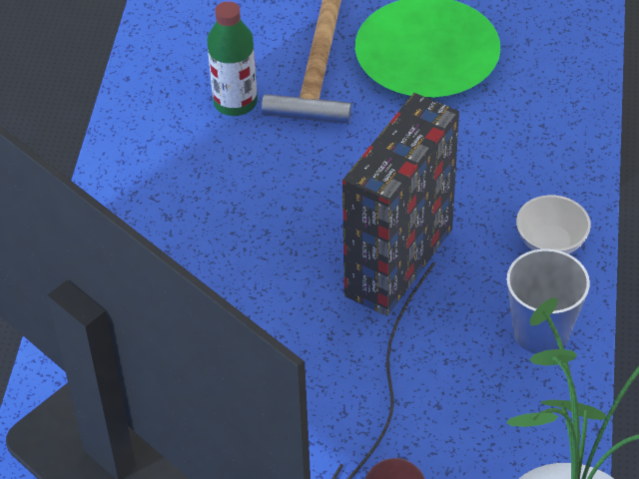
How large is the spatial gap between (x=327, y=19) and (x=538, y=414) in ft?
3.088

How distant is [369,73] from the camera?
84.26 inches

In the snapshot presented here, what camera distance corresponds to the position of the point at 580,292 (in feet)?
6.026

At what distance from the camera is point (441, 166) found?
185.8 cm

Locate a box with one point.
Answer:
(399,203)

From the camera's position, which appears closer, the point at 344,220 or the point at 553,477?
the point at 553,477

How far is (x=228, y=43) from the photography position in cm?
202.9

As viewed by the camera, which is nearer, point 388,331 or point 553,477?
point 553,477

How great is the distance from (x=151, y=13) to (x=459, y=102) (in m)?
0.440

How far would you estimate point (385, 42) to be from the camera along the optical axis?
219.0 cm

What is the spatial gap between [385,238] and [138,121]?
1.504ft

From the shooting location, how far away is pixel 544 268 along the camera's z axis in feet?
6.105

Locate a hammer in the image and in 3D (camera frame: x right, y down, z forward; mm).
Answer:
(314,79), at (-7, -203, 2120)

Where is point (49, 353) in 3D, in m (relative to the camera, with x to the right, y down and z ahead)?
(-0.285, 0.121, 1.768)

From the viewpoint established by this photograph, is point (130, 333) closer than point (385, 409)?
Yes

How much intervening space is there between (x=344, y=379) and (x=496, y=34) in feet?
1.876

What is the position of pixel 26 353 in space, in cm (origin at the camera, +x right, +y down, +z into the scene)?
(-33.0, 12.9, 188.5)

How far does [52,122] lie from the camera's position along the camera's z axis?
3182 mm

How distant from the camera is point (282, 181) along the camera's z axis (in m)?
2.044
